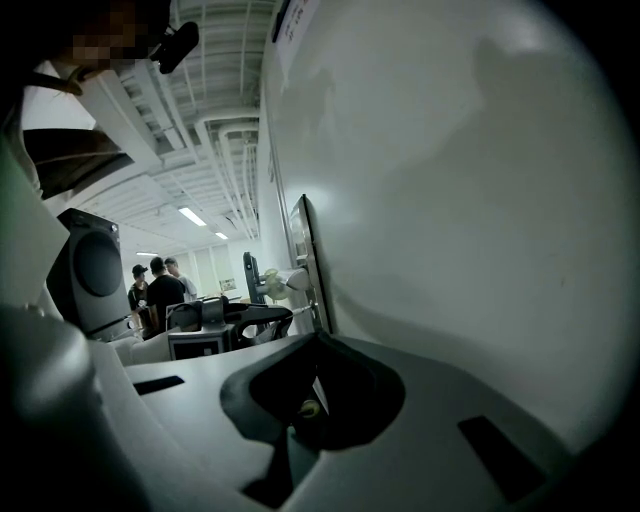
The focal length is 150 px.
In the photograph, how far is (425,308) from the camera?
0.278 ft

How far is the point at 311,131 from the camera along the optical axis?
0.17 m

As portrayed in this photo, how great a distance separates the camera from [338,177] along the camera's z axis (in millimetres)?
144

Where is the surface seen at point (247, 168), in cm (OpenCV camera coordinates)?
(-88.7, -112.1, 159.4)

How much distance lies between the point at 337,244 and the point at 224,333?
16.2 centimetres

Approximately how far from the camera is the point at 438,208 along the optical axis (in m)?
0.07

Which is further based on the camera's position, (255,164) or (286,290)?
(255,164)

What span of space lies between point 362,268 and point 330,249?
0.217 feet

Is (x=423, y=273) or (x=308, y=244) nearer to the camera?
(x=423, y=273)

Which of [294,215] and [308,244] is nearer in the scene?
[308,244]

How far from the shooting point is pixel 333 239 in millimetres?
184

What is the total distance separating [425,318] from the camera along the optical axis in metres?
0.09

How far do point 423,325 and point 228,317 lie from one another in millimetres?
225

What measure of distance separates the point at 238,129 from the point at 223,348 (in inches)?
60.81

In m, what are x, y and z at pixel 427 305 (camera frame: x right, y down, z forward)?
(0.069, 0.030, 0.083)

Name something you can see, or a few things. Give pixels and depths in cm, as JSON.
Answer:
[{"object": "lock plate", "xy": [306, 255], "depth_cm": 25.3}]

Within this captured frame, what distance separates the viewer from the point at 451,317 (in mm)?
68

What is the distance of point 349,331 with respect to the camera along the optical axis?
0.19 metres
